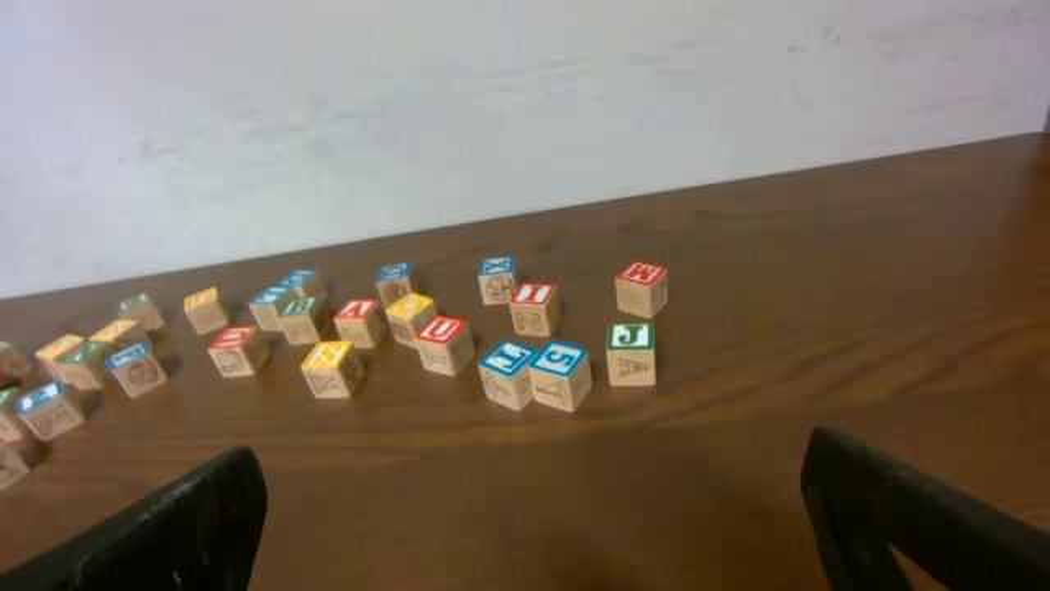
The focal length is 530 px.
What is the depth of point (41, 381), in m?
0.482
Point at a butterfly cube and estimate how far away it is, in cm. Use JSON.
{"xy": [504, 363], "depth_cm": 34.4}
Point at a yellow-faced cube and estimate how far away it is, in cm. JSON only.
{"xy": [333, 370], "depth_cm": 37.4}
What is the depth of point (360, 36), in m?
0.526
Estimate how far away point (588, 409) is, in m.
0.338
